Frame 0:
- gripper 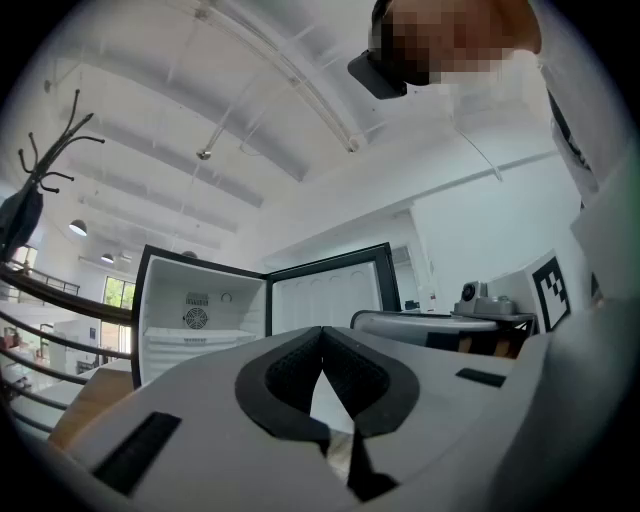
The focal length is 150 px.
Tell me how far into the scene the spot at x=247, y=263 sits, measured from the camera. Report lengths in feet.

around 12.2 ft

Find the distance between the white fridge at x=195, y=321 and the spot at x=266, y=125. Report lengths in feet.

around 9.2 ft

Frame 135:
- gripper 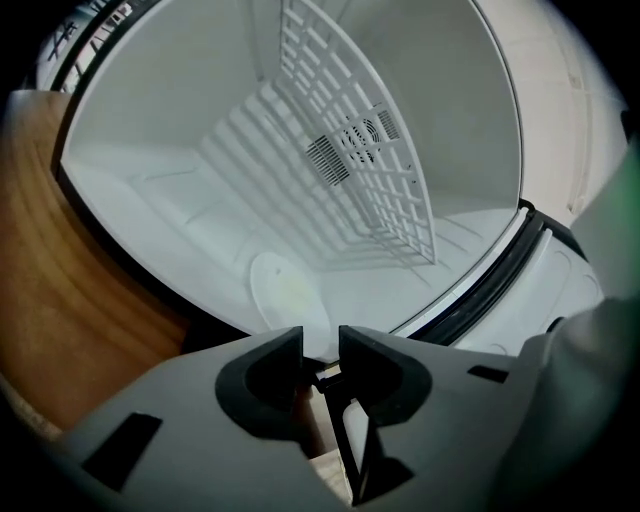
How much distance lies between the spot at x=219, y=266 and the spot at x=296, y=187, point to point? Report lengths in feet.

around 0.6 ft

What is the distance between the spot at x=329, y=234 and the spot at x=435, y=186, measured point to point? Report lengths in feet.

around 0.9 ft

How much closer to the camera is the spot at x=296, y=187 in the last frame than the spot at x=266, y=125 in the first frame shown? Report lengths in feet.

5.5 ft

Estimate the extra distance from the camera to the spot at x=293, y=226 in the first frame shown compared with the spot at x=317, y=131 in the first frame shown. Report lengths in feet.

around 2.9 ft

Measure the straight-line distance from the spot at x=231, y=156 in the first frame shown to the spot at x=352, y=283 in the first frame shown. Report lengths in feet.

around 10.2 ft

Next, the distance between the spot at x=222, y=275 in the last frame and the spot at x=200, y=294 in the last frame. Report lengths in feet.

around 0.1 ft

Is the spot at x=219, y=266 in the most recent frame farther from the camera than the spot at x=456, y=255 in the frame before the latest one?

no

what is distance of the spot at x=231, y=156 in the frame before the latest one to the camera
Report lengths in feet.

around 7.3 ft

